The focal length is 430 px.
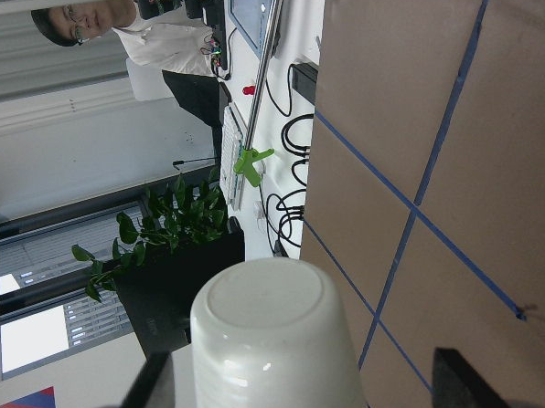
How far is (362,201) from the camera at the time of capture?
0.608 metres

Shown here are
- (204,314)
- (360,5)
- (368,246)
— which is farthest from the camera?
(368,246)

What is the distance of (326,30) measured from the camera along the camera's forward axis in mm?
560

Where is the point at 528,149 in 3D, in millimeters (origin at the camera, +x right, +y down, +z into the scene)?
(209, -45, 348)

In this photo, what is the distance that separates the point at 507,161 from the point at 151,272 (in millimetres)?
774

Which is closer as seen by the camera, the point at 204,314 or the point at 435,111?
the point at 204,314

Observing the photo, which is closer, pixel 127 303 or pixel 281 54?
pixel 281 54

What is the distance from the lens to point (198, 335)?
0.176 meters

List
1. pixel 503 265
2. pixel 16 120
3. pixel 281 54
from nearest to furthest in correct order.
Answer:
pixel 503 265 < pixel 281 54 < pixel 16 120

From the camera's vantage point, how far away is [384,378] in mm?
711

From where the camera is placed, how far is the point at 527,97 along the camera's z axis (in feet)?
1.104

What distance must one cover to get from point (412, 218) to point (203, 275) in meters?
0.655

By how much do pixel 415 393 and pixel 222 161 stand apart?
0.995 metres

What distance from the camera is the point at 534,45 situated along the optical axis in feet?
1.045

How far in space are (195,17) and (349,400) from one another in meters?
1.119

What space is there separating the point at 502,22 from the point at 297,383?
0.325 meters

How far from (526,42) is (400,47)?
144 millimetres

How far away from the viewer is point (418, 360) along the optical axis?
599mm

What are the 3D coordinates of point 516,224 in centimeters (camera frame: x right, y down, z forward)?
(21.8, 1.9, 38.2)

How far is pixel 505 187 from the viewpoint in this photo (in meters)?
0.380

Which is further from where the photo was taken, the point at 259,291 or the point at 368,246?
the point at 368,246

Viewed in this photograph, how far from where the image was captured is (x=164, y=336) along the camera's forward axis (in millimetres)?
1172

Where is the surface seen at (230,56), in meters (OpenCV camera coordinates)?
(-0.111, -0.397, 1.140)
